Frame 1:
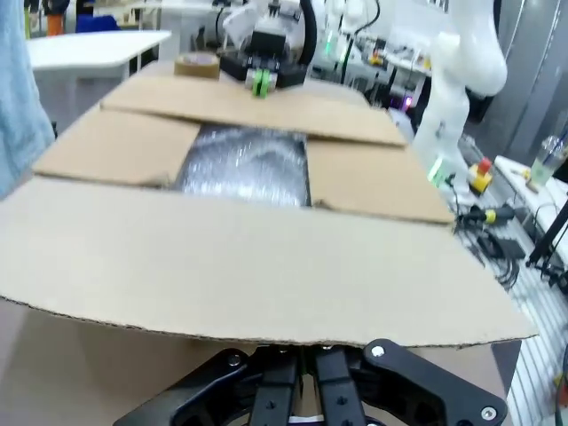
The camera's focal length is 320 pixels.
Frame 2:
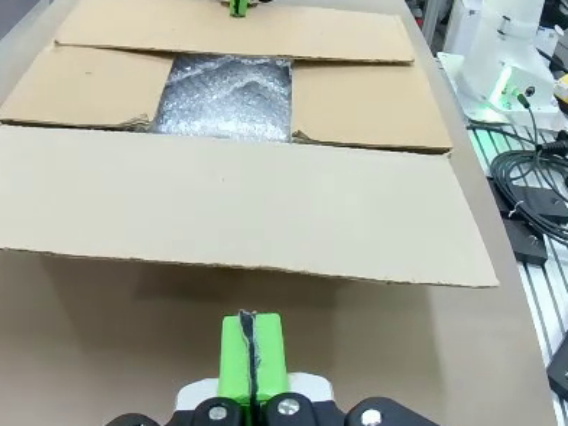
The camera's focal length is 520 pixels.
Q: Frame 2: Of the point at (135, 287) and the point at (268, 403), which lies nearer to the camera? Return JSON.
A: {"answer": "point at (268, 403)"}
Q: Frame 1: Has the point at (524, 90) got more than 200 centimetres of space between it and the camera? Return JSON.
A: {"answer": true}
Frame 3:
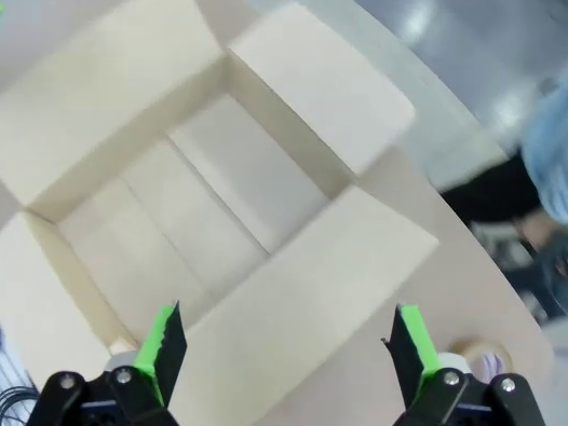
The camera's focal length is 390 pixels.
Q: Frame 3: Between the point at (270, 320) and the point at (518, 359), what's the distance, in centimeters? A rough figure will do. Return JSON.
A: {"answer_cm": 38}
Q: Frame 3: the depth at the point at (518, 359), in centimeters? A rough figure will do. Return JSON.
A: {"answer_cm": 48}
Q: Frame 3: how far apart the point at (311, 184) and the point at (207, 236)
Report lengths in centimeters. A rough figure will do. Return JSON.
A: {"answer_cm": 16}
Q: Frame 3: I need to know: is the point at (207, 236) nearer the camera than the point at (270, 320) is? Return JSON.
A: {"answer": false}
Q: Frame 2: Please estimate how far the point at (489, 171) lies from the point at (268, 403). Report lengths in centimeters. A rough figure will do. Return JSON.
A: {"answer_cm": 76}
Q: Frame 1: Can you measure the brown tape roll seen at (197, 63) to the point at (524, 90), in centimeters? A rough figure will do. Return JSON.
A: {"answer_cm": 365}
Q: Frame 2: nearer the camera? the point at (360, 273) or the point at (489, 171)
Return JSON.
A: {"answer": "point at (360, 273)"}
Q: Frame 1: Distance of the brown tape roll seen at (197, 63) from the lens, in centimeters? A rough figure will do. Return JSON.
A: {"answer_cm": 62}
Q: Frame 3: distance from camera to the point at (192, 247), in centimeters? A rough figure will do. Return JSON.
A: {"answer_cm": 53}
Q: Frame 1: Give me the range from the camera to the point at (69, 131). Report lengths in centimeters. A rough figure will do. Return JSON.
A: {"answer_cm": 24}
